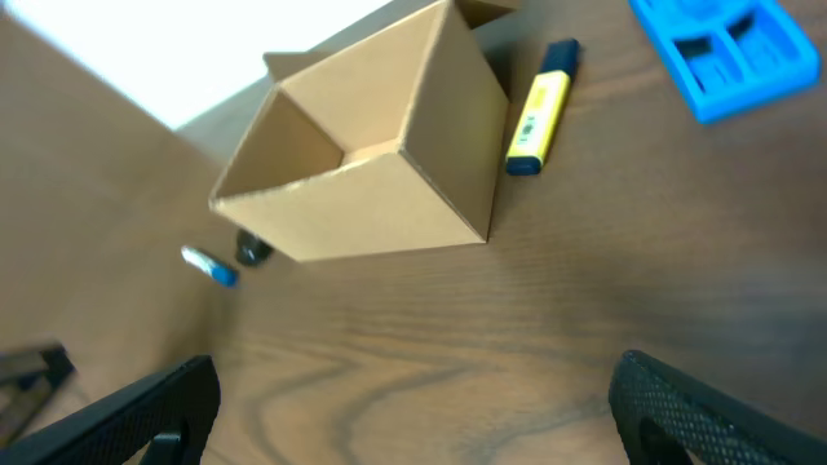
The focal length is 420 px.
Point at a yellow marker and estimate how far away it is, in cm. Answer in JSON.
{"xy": [552, 82], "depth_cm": 29.8}
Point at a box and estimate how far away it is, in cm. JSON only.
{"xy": [359, 175], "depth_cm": 23.3}
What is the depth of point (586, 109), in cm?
28.6
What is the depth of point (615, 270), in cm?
21.8
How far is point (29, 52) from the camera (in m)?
0.82
